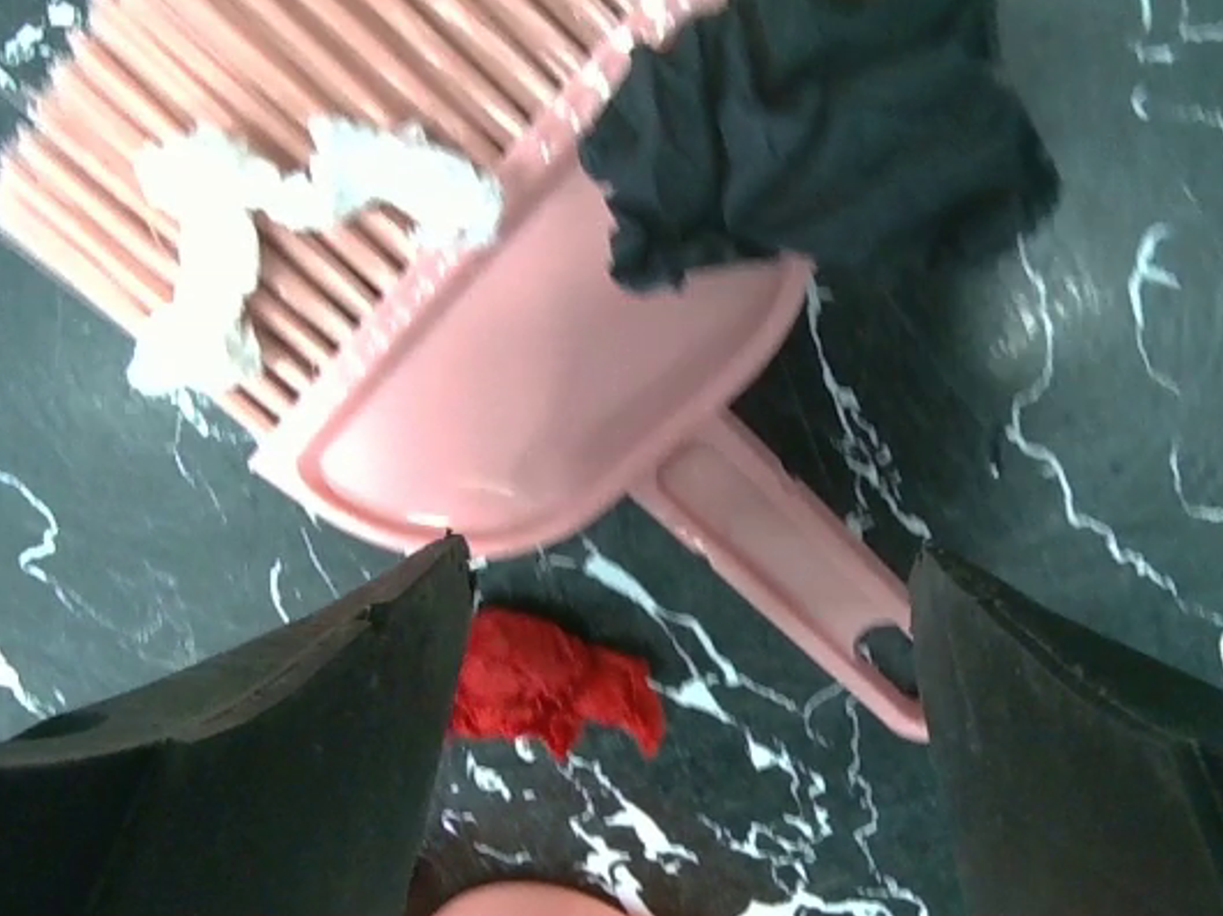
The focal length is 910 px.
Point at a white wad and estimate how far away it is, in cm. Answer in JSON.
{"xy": [301, 213], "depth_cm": 13.4}
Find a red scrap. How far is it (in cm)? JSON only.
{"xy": [544, 688], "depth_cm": 17.5}
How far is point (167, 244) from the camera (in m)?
0.15
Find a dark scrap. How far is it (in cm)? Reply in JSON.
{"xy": [833, 121], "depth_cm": 11.7}
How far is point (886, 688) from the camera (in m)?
0.18
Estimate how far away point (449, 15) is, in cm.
13.3
